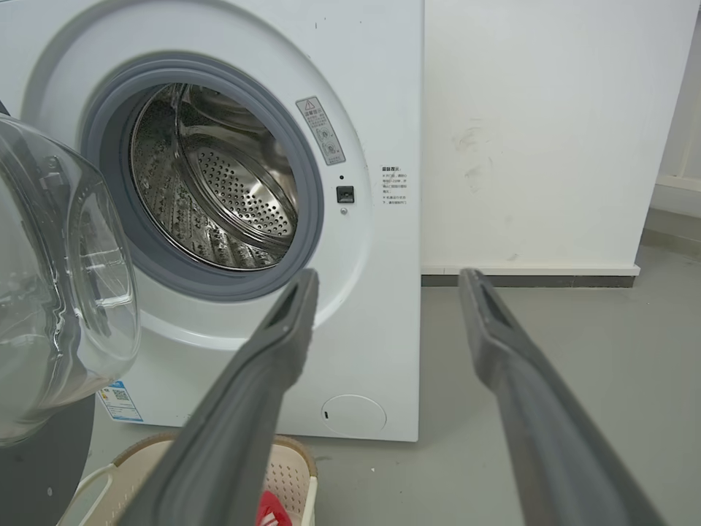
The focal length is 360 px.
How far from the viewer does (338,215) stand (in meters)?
0.49

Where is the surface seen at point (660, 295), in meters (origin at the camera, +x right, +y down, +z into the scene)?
(0.952, 0.101, 1.017)

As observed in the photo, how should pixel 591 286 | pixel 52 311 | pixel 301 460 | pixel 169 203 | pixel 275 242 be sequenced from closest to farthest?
pixel 52 311
pixel 301 460
pixel 169 203
pixel 275 242
pixel 591 286

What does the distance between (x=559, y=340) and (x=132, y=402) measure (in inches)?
38.32

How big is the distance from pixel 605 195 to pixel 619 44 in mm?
383

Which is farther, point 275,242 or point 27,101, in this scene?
point 275,242

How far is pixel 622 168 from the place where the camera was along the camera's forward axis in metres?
0.92

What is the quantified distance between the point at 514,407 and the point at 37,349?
38.3 cm

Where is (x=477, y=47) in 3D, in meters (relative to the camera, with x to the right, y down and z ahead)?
(0.311, -0.532, 0.853)

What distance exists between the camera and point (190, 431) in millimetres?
67

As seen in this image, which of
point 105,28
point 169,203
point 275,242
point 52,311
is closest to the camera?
point 52,311

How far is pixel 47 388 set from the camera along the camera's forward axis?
0.32 meters

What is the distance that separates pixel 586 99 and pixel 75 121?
1059 millimetres

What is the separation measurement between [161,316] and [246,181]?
0.39 meters

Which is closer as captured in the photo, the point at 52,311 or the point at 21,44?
the point at 52,311

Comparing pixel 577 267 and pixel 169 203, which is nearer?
pixel 169 203

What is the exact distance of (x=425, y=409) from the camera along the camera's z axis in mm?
746

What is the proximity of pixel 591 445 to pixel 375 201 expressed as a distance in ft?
1.33

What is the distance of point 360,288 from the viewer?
511 millimetres

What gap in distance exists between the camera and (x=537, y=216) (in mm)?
1012

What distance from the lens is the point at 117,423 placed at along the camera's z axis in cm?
78.9

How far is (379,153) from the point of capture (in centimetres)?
42.2

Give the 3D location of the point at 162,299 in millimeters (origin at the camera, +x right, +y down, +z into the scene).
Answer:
(-301, 58, 604)
